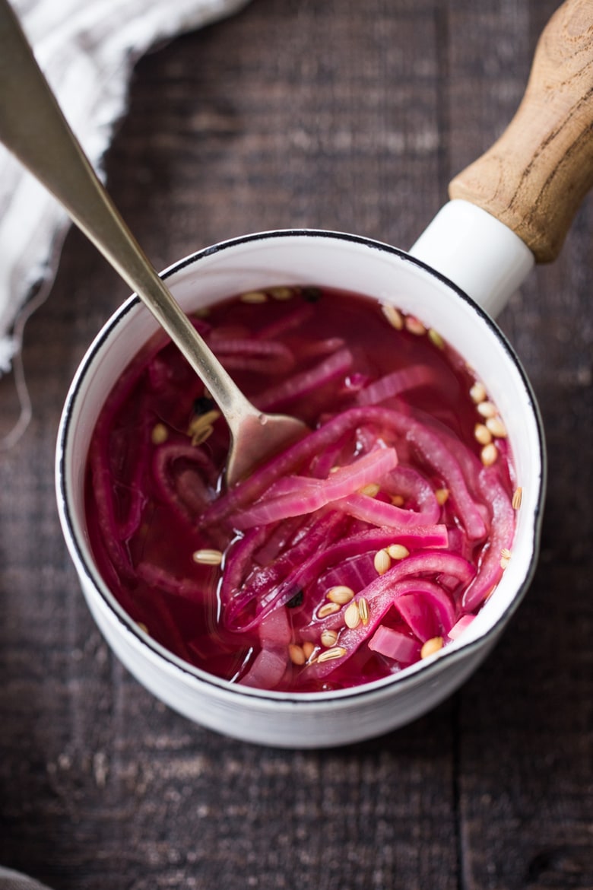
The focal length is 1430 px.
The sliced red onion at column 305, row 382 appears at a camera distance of 33.7 cm.
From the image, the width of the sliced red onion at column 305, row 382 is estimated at 0.5 cm.
